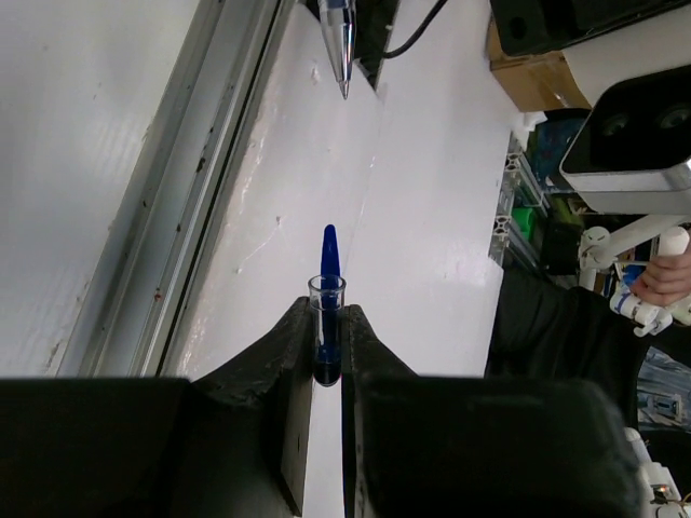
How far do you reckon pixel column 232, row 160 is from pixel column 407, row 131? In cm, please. Approximately 24.6 cm
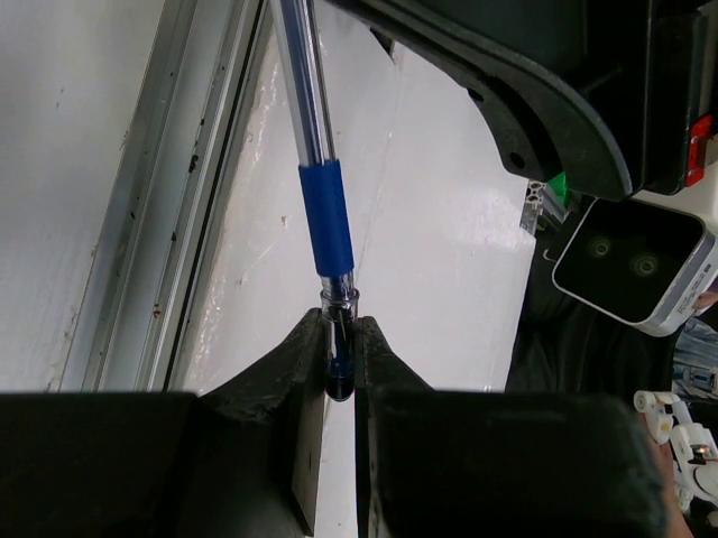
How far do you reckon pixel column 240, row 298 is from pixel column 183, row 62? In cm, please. Approximately 14.8 cm
